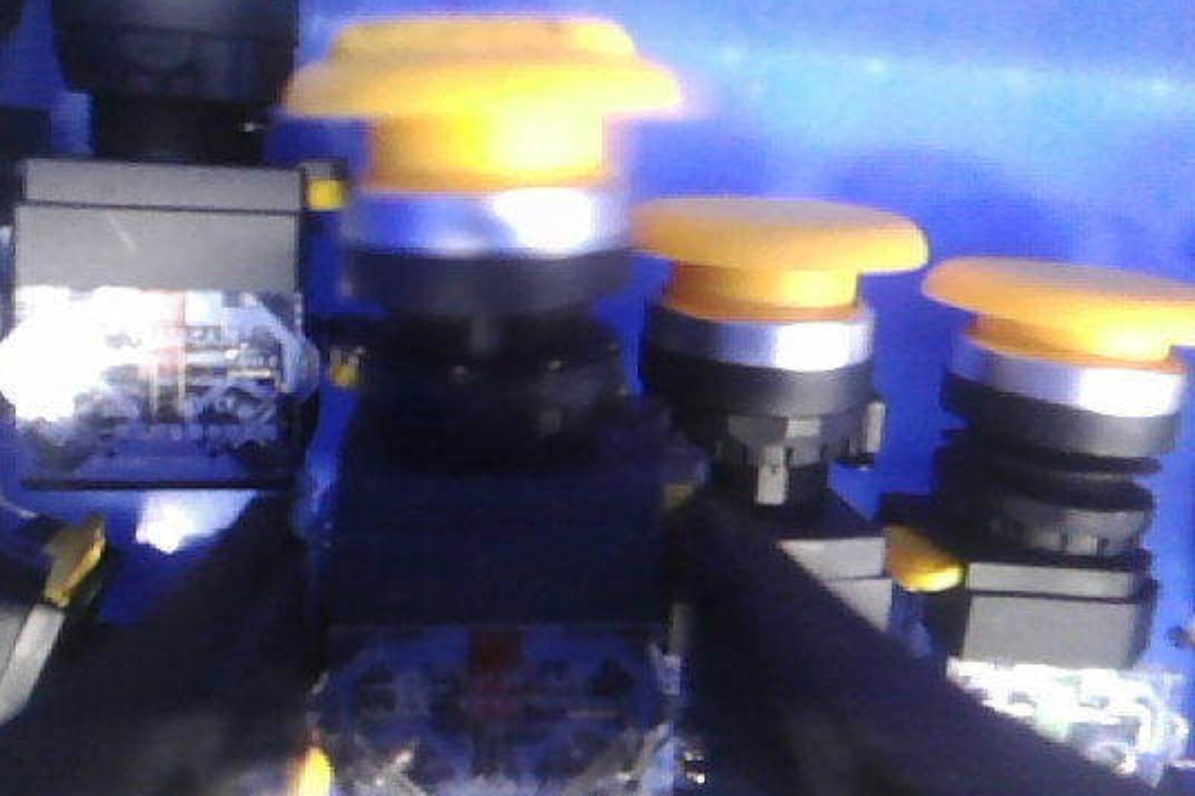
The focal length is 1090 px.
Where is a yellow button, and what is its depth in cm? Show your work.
Pixel: (756, 259)
Endpoints: (663, 257), (926, 257)
Span in pixels = 926 − 663 = 263 px
Real span ≈ 3.1 cm
Distance from the camera = focal length × real span / span in pixels = 1090 × 3.1 / 263 = 12.8 cm
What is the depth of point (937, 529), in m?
0.156
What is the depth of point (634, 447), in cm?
11.4
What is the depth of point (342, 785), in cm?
10.4
